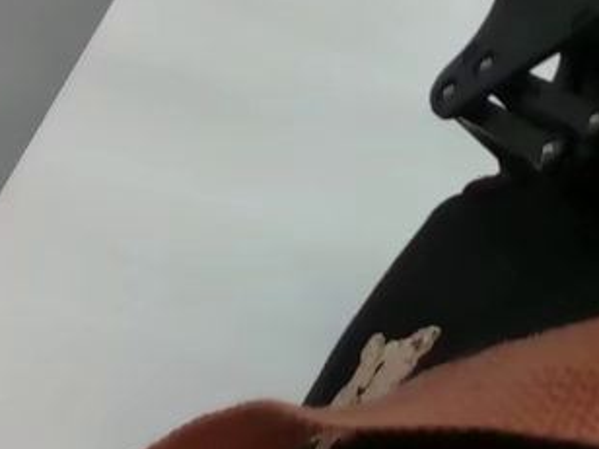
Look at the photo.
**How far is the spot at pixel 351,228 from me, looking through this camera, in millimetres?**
560 mm

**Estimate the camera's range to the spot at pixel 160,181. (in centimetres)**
55.1 cm

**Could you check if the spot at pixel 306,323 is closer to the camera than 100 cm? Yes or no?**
yes

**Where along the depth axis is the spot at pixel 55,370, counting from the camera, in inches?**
18.3 in

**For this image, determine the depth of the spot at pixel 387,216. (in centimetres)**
57.1 cm

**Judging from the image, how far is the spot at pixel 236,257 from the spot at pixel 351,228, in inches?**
2.5 in

